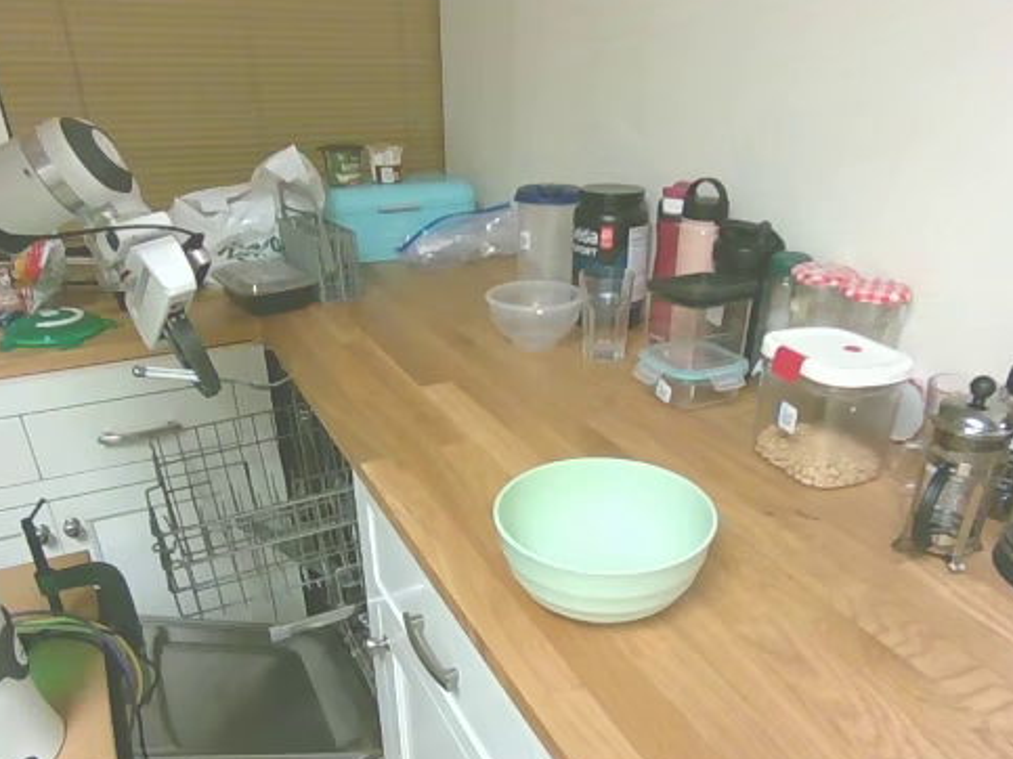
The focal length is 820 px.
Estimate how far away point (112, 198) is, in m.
0.922
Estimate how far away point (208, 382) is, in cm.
101.3
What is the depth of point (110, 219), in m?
0.964
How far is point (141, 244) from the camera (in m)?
0.929
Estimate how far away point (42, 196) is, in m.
0.878
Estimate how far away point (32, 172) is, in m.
0.868
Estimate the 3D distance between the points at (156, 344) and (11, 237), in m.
0.211
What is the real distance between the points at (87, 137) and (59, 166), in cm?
4.3
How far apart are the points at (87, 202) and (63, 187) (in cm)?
2.8
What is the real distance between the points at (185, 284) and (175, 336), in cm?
9.2
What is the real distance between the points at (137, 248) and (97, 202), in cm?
6.4
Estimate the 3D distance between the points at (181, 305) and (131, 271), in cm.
6.7
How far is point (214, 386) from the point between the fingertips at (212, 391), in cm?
1.0
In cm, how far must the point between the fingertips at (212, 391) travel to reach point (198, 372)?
3.0
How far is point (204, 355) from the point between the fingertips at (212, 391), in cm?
4.5
